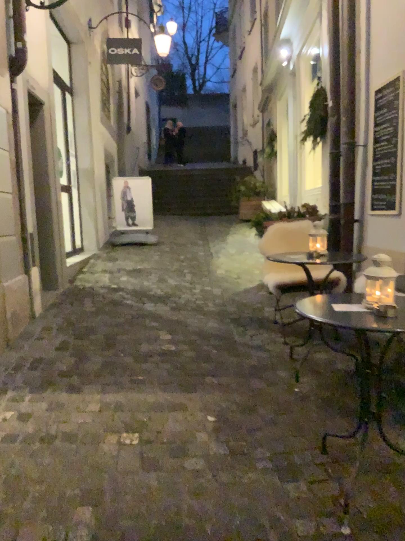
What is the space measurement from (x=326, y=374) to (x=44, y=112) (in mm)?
3668

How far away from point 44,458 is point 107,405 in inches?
19.6

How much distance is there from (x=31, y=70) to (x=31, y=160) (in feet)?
2.72

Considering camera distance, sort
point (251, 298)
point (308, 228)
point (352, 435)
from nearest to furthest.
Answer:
1. point (352, 435)
2. point (308, 228)
3. point (251, 298)

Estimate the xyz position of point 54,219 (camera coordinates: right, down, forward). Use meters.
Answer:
(-1.54, -0.47, 4.74)

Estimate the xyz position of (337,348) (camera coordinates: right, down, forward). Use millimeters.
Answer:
(943, 583, 3133)

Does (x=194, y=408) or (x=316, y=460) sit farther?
(x=194, y=408)

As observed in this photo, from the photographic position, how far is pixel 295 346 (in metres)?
3.25

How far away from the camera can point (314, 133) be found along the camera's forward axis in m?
4.82

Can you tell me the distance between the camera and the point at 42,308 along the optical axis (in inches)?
162

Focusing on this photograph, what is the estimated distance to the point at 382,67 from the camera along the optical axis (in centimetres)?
337

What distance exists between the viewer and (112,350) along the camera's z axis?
320 centimetres

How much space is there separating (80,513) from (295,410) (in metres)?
1.22

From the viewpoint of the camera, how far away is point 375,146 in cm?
348

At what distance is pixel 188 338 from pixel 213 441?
4.45 feet

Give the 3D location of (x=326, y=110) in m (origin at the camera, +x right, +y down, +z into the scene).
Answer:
(1.17, -1.45, 4.23)

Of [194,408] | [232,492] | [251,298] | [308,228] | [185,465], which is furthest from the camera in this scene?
[251,298]

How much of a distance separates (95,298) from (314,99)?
10.0 feet

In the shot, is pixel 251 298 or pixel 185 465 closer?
pixel 185 465

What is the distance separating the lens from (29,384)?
2682 mm

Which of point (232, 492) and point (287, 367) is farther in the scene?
point (287, 367)

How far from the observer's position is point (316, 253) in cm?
306

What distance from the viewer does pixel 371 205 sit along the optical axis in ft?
11.9
